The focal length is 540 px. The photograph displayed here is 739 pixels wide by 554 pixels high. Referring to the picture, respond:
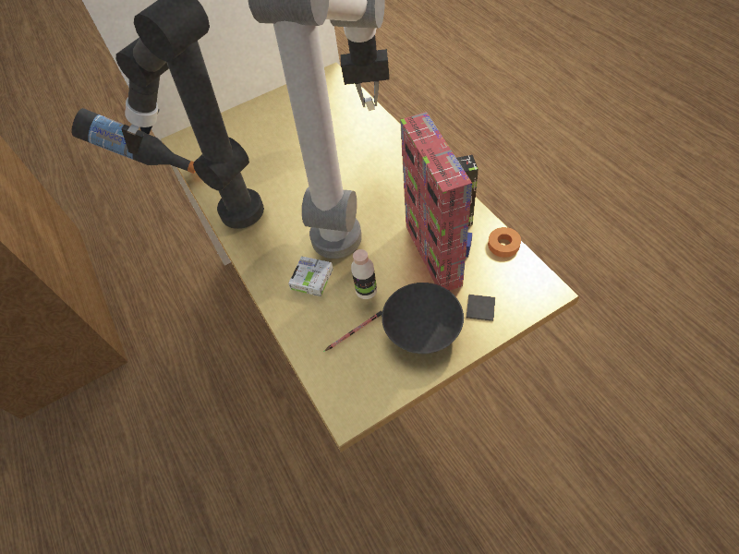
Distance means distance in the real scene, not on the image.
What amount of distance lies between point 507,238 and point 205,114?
0.696 meters

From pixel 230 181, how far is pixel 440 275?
0.516 m

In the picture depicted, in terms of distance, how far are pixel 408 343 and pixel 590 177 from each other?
4.622ft

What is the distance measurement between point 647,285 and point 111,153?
2.306 meters

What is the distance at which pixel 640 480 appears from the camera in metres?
1.481

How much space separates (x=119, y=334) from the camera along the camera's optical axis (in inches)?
75.17

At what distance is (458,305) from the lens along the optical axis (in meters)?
1.088

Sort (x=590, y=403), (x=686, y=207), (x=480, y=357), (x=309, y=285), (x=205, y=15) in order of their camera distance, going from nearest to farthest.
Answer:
(x=205, y=15) < (x=480, y=357) < (x=309, y=285) < (x=590, y=403) < (x=686, y=207)

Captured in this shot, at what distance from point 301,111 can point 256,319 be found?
1.078 metres

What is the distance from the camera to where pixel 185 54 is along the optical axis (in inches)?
37.04

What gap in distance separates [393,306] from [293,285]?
0.229m

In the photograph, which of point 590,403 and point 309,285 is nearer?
point 309,285

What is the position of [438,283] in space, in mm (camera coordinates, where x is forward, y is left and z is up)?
(1142, -146, -15)

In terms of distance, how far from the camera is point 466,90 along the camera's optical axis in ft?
8.196

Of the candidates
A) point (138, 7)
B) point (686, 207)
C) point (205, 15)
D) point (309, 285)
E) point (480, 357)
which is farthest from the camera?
point (686, 207)

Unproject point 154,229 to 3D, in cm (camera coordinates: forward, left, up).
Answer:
(218.2, 87.1, 19.3)

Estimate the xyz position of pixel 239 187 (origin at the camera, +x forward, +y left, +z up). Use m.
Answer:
(1.249, 0.301, 0.207)

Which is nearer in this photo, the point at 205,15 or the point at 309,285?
the point at 205,15

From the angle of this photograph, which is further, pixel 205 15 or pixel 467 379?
pixel 467 379

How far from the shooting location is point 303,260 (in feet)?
3.974

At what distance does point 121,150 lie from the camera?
4.492 feet

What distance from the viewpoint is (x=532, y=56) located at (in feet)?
8.524

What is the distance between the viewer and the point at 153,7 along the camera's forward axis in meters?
0.881
